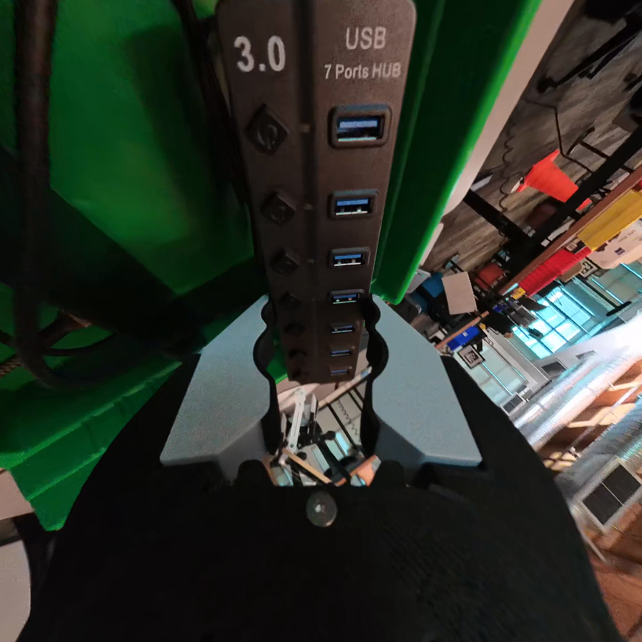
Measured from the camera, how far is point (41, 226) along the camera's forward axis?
8.5 cm

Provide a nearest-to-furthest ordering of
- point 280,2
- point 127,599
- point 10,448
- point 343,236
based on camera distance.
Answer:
point 127,599 → point 280,2 → point 343,236 → point 10,448

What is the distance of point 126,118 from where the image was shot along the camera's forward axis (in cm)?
11.7

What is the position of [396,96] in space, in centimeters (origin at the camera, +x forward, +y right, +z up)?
(7.6, 2.1, 6.4)

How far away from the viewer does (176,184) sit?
150 mm

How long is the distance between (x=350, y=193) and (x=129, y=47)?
0.101 meters

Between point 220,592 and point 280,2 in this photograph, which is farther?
point 280,2

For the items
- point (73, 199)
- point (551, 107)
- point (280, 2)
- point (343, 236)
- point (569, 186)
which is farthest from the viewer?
point (569, 186)

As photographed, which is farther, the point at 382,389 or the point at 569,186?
the point at 569,186

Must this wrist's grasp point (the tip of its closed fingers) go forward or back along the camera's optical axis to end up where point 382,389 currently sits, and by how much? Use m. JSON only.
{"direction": "back", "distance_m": 0.074}

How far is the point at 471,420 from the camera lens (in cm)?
7.0

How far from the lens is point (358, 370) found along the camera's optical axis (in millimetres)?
1117

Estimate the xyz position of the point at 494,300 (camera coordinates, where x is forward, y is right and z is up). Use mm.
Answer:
(3247, 2094, 244)

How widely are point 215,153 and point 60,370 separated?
187mm

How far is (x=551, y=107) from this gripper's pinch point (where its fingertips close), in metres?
2.637

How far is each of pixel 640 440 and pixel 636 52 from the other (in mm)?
3465

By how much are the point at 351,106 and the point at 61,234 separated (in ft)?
0.385

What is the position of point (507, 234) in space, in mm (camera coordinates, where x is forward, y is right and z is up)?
(1829, 1266, 585)

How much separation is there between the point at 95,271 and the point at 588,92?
3.120 meters

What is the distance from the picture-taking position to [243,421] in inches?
2.73

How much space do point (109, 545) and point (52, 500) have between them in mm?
197

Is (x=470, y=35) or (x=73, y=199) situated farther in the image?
(x=73, y=199)

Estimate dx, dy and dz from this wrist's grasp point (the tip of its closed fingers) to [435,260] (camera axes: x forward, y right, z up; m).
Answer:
(2.821, 1.261, 0.648)

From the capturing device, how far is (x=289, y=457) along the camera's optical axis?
2.022 ft

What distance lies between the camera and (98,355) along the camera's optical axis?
19.8 centimetres

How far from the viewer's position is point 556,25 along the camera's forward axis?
0.732 ft

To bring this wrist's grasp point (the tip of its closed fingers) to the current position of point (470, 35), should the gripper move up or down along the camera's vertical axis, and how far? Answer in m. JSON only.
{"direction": "up", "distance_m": 0.070}
